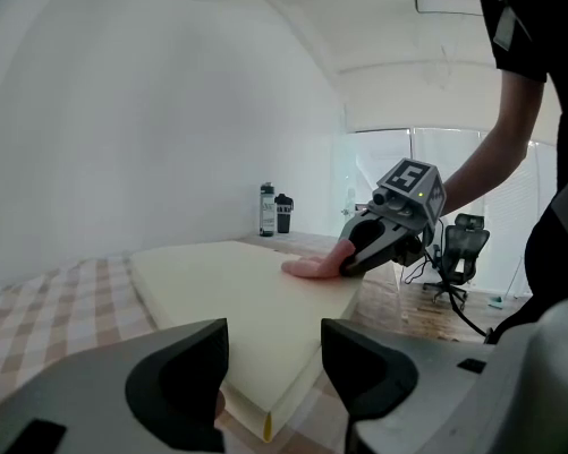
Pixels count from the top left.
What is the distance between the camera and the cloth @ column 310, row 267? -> 8.3 in
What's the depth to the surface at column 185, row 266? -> 6.9 in
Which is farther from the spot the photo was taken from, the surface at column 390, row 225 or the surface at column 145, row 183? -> the surface at column 145, row 183
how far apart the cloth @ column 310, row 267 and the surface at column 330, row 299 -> 2.9 in
